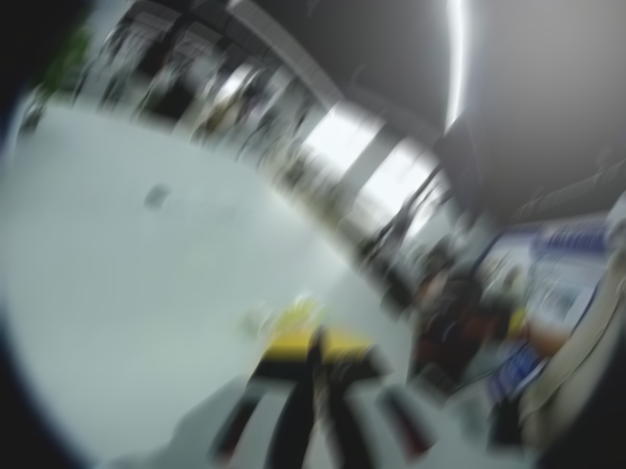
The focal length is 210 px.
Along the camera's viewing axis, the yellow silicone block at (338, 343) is 0.09 metres out.
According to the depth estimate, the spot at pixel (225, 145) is 2.10 metres from the camera.
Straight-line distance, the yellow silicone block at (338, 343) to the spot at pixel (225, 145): 2.54 metres.
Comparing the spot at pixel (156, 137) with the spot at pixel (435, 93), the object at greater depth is the spot at pixel (435, 93).
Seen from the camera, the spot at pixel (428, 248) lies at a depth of 4.16 metres.
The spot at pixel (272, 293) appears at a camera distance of 0.35 metres.
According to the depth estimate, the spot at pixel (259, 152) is 2.86 metres from the camera.
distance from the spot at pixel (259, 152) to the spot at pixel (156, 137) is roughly 2.56 metres
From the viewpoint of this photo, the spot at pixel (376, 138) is 4.78 metres away.
